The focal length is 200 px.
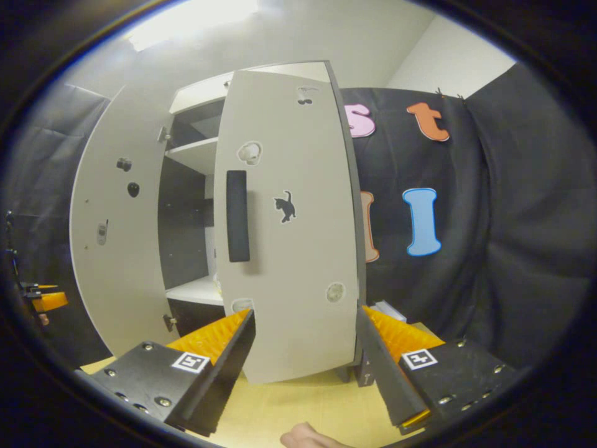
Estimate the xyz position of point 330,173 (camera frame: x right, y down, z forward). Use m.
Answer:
(0.062, -0.111, 0.374)

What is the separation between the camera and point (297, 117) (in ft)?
1.199

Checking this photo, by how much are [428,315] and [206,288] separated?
0.947 meters

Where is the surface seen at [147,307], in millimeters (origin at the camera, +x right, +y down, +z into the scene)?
(-357, 219, 329)

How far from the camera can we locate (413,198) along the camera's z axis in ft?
2.399

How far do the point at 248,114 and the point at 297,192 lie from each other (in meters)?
0.204

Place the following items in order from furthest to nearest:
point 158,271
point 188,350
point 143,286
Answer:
point 158,271 → point 143,286 → point 188,350

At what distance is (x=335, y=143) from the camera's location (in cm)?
38.2

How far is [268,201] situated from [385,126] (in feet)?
2.587

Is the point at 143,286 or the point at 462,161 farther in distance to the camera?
the point at 462,161

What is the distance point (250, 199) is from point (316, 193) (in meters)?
0.120

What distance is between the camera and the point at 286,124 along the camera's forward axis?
356 mm

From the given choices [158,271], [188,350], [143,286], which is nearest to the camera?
[188,350]

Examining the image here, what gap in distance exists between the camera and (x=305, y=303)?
0.340 metres

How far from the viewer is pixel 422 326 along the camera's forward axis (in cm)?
66.5

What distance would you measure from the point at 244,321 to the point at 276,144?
33.4 centimetres

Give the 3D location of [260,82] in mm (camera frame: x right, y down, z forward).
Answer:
(-88, -366, 340)

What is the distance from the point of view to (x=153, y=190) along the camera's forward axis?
0.414 metres

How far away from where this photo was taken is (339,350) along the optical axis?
35.2cm

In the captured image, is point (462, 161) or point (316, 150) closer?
point (316, 150)

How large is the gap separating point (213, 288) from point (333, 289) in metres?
0.364

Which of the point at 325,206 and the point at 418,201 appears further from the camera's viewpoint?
the point at 418,201

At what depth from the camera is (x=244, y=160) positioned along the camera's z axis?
1.058 feet
